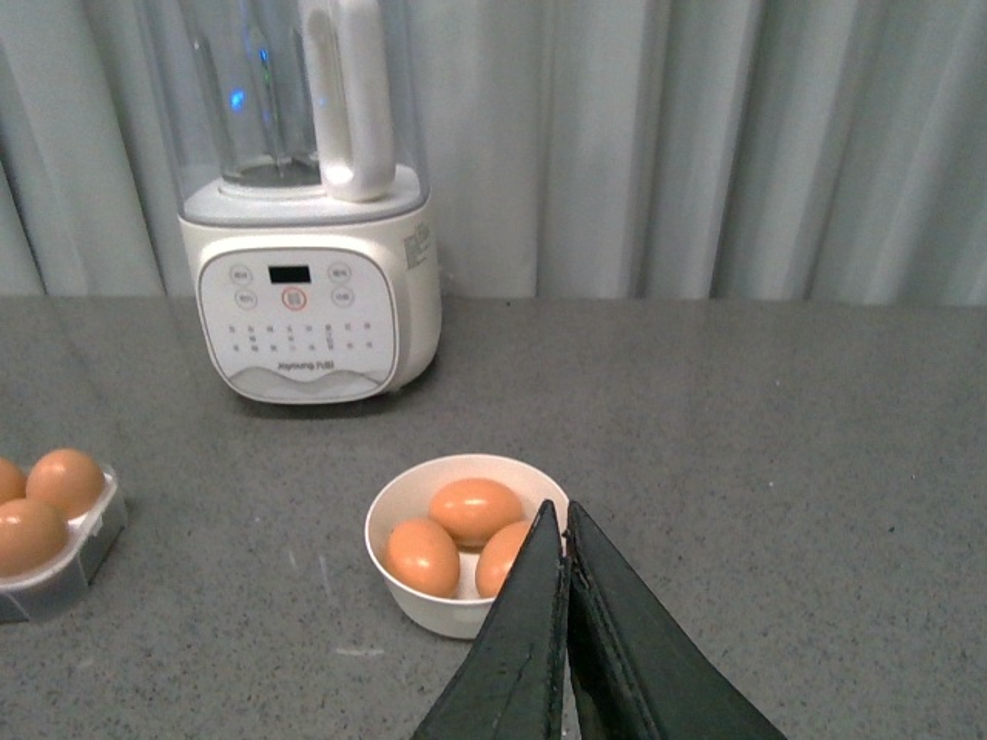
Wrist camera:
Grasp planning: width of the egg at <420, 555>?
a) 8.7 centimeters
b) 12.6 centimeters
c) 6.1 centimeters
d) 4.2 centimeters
d
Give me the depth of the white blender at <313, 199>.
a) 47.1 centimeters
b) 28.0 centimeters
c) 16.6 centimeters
a
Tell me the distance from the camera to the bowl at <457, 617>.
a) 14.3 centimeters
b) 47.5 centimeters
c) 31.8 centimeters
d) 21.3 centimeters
c
